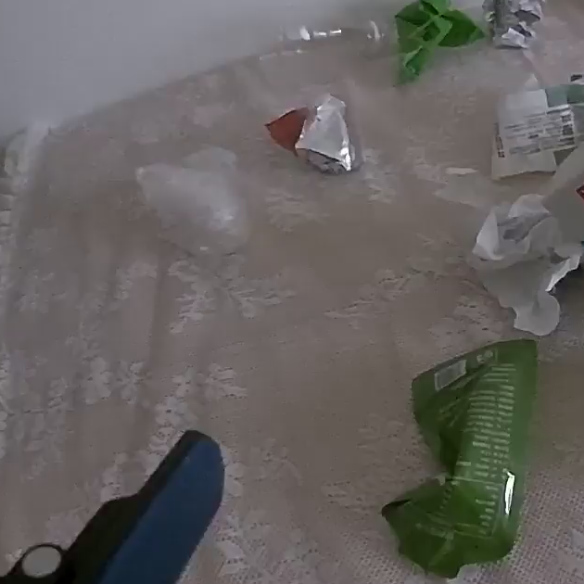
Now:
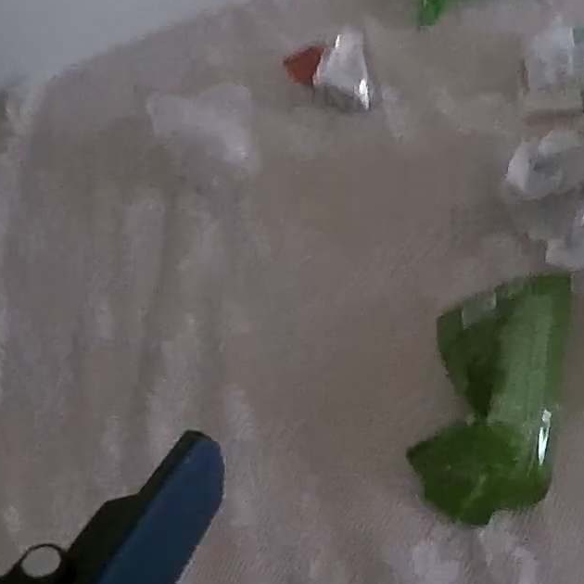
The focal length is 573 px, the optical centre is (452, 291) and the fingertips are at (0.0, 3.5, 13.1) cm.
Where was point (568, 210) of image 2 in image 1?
[536, 276]
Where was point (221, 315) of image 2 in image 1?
[209, 378]
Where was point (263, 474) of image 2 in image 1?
[250, 527]
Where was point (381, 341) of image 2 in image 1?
[359, 404]
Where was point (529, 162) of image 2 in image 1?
[499, 229]
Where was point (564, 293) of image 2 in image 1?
[530, 359]
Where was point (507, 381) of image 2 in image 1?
[474, 443]
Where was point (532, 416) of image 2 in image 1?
[498, 476]
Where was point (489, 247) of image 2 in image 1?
[462, 312]
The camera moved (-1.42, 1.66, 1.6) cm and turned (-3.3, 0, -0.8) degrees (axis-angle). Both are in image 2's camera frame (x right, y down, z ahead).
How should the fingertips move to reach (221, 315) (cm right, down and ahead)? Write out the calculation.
Match in image 1: (209, 378)
Lens distortion: too large to triangulate
Depth ≈ 28.2 cm
Right of the camera ≈ -12.1 cm
Down from the camera ≈ 1.3 cm
Offset = (right, down, depth) - fingertips = (-12.1, 1.3, 28.2) - (0.0, 3.5, 13.1) = (-12.1, -2.2, 15.1) cm
Between the fingers? no
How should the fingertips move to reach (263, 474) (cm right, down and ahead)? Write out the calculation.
Match in image 1: (250, 527)
Lens distortion: too large to triangulate
Depth ≈ 23.8 cm
Right of the camera ≈ -8.5 cm
Down from the camera ≈ 8.2 cm
Offset = (right, down, depth) - fingertips = (-8.5, 8.2, 23.8) - (0.0, 3.5, 13.1) = (-8.5, 4.7, 10.7) cm
Between the fingers? no
